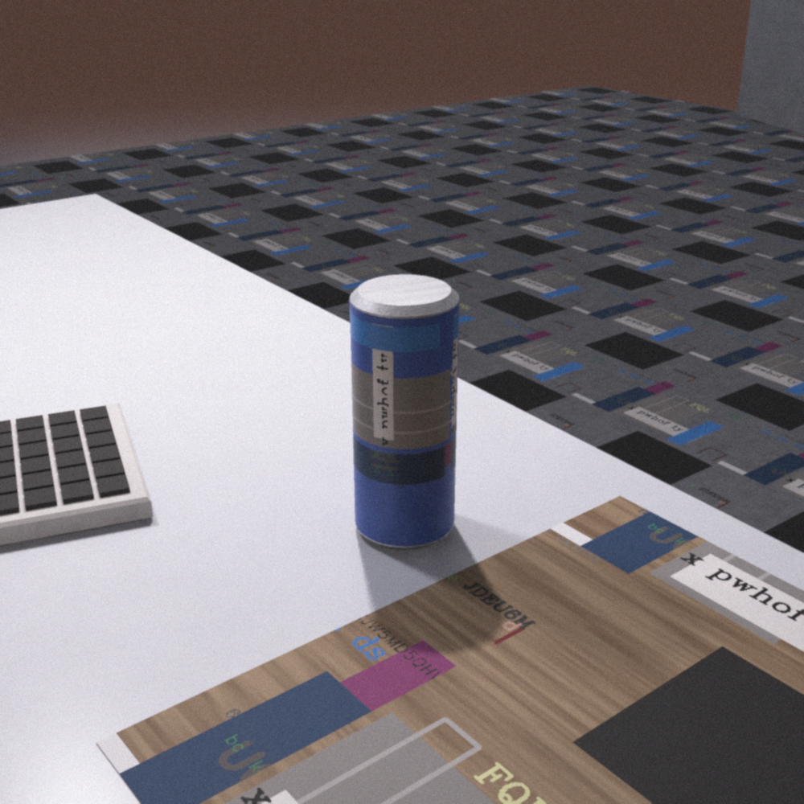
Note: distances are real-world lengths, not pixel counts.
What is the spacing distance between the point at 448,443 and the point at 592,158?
13.672ft

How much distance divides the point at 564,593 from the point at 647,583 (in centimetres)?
4.3

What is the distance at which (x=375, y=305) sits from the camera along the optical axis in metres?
0.496

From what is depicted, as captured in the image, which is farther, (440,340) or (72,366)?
(72,366)

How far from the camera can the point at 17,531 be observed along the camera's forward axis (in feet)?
1.810

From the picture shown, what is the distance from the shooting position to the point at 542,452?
64.7 cm

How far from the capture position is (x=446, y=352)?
1.668 feet

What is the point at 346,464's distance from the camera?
2.080 feet

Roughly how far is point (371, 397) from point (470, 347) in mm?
2098

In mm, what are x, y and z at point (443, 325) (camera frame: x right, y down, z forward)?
(19, -36, 500)

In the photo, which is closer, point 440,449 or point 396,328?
point 396,328

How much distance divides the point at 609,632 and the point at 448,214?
3.305 metres

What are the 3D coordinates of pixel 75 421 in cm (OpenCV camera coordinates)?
(-19.9, 1.2, 64.9)

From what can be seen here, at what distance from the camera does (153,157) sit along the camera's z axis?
14.837 feet

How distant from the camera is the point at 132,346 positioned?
2.629ft

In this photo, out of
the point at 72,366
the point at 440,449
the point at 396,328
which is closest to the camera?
the point at 396,328

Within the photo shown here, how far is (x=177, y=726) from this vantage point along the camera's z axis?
0.432 metres

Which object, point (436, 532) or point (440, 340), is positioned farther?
point (436, 532)

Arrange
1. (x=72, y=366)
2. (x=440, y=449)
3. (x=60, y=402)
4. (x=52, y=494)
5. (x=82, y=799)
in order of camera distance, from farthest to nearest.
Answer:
1. (x=72, y=366)
2. (x=60, y=402)
3. (x=52, y=494)
4. (x=440, y=449)
5. (x=82, y=799)

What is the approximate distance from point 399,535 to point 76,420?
0.232 meters

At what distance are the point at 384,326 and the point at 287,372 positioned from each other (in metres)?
0.273

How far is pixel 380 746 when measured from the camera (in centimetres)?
42.2

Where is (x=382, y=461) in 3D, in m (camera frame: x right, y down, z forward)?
(-0.010, 0.030, 0.526)
